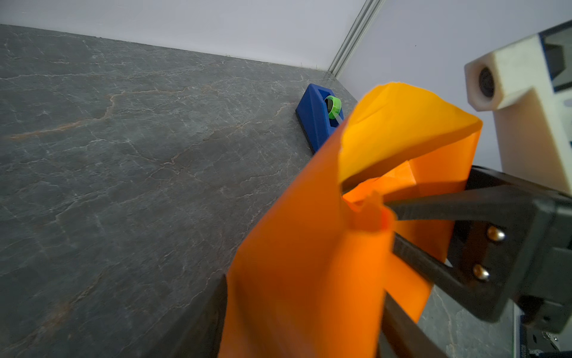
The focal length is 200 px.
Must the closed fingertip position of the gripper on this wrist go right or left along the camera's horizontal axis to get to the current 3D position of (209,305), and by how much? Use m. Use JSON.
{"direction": "left", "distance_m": 0.029}

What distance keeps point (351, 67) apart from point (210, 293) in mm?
796

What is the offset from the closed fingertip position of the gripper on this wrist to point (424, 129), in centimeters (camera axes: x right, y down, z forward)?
(8.7, -7.8, 3.5)

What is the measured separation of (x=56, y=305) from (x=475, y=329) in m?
0.492

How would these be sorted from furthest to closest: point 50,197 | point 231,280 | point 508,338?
point 508,338 → point 50,197 → point 231,280

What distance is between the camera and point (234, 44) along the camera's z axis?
0.475 metres

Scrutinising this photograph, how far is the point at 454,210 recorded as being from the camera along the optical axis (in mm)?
105

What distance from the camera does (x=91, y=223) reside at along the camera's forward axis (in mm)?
180

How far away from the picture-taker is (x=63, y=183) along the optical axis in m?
0.188

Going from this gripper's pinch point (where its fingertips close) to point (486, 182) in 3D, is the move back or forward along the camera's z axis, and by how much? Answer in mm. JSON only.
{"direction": "forward", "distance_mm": 35}

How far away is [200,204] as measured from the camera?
9.17 inches

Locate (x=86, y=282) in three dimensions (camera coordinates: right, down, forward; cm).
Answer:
(-15.9, 7.8, 15.8)

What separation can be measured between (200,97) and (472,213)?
36.6 centimetres

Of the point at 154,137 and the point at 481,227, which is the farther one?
the point at 154,137

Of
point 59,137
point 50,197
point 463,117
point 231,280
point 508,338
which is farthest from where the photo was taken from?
point 508,338

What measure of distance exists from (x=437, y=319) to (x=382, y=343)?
0.310m

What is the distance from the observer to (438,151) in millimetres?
132

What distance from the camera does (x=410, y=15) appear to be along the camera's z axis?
0.576m

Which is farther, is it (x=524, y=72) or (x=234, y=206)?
(x=234, y=206)

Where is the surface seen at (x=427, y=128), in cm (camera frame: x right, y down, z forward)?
(8.8, -2.8, 12.9)

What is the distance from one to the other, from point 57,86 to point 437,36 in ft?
2.566

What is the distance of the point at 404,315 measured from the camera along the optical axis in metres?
0.074

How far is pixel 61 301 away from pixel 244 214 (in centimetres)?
15.7

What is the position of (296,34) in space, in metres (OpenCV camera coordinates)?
(0.018, -0.367, 0.558)

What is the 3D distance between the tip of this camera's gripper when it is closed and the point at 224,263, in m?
0.136

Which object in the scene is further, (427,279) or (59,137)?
(59,137)

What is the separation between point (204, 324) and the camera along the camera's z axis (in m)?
0.066
